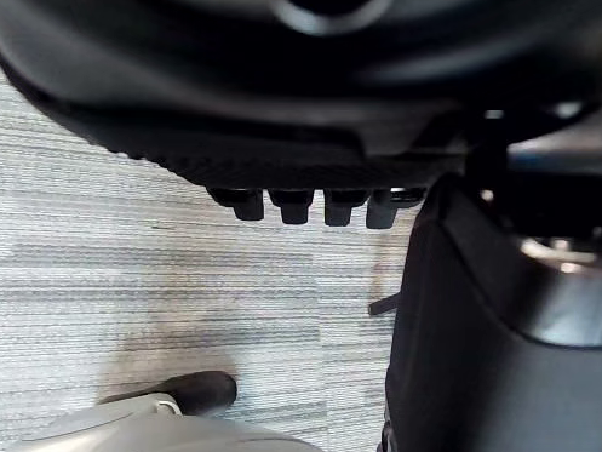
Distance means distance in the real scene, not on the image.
1. how far is it point (366, 418) to point (314, 286)
Tell me briefly.
The Euclidean distance from point (366, 418) to point (314, 286) measures 9.3 in.
2. how far away is point (366, 418) from the camera in this shot
Tell me briefly.
The range from the camera to point (366, 418) is 22.1 in.
3. What is the depth value of point (56, 336)? Tell me briefly.
The range from the camera to point (56, 336) is 19.0 in.
